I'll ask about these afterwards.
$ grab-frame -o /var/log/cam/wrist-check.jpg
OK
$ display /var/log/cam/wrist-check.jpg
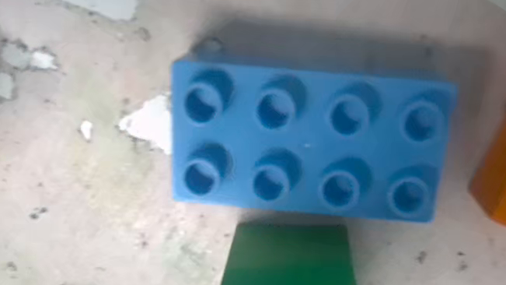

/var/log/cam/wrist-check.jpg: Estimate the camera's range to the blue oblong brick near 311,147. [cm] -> 12.2 centimetres
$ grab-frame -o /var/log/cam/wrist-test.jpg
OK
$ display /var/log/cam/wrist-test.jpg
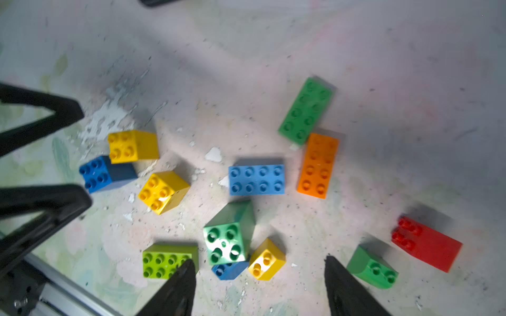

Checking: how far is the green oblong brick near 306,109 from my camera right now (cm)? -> 19.5 centimetres
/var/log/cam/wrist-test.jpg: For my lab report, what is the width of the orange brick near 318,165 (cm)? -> 3.3 centimetres
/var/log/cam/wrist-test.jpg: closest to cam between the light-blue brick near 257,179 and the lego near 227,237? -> the lego
